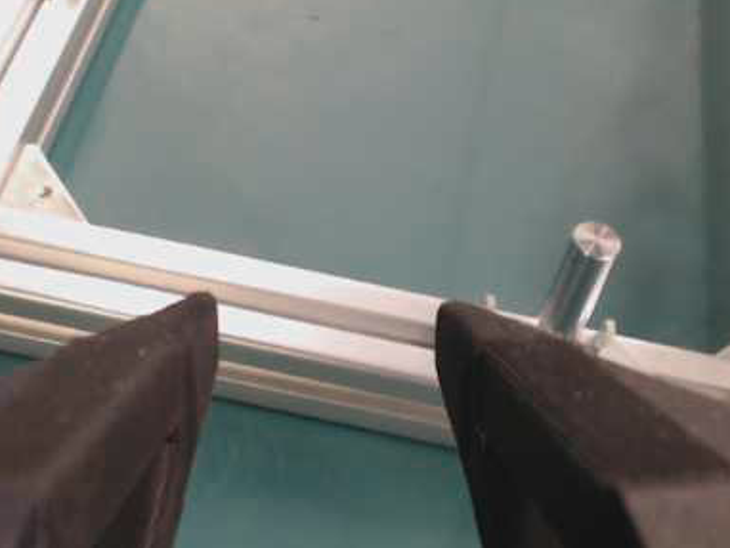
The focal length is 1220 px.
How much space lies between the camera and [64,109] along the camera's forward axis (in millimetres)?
401

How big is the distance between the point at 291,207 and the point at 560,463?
0.997 feet

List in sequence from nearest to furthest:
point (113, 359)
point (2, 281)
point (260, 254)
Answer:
point (113, 359)
point (2, 281)
point (260, 254)

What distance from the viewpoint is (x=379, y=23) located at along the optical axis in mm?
457

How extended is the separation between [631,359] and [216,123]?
0.162m

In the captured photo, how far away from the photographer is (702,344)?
381 mm

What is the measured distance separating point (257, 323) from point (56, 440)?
0.244m

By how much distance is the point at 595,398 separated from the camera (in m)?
0.103

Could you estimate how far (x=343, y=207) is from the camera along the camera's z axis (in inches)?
15.60

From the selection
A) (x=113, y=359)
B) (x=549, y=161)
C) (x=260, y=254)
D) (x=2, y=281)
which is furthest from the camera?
(x=549, y=161)

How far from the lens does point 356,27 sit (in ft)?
1.487

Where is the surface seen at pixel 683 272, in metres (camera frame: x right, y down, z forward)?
(0.103, -0.001, 0.399)

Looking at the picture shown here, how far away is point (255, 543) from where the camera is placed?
0.318 m

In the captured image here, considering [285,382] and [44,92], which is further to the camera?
[44,92]

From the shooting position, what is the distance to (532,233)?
1.313 feet

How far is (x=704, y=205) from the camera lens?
419mm

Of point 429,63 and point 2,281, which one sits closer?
point 2,281

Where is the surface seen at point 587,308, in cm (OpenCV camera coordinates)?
(5.7, 0.9, 31.3)

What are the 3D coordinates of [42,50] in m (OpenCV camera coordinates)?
(-0.105, -0.073, 0.392)

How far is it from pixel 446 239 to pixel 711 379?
96mm

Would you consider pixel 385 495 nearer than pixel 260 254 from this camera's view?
Yes

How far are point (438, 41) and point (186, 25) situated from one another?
94 millimetres

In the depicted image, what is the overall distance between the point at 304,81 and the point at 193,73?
0.129 ft
